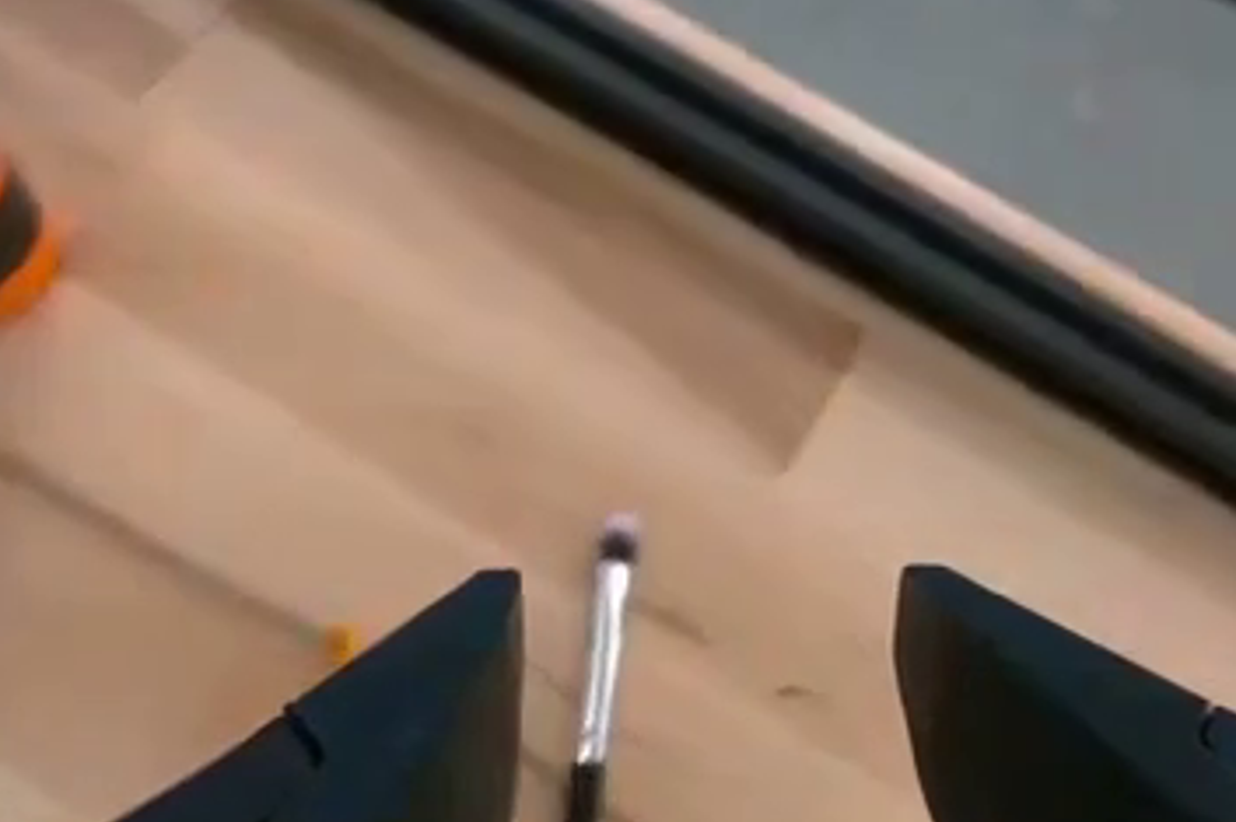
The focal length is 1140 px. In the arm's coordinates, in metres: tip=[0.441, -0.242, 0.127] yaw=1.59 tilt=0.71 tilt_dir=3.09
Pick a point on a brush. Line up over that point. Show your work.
Brush: pixel (593, 739)
Going straight down, the gripper lands at: (642, 742)
Error right in the image ~ -0.010 m
Error up in the image ~ 0.000 m
Image right, in the arm's axes = (cos(yaw), sin(yaw)) = (cos(1.59), sin(1.59)) = (-0.019, 1.000)
Image up, in the arm's axes = (-sin(yaw), cos(yaw)) = (-1.000, -0.019)
Move = error right * image right + error up * image up = -0.010 * (-0.019, 1.000) + 0.000 * (-1.000, -0.019) = (0.000, -0.010) m
Target = tip + move = (0.441, -0.242) + (0.000, -0.010) = (0.441, -0.252) m
Length of the move = sqrt(0.000**2 + (-0.010)**2) = 0.010 m
Lined up before moving (within 0.02 m)? 0.010 < 0.02, so yes
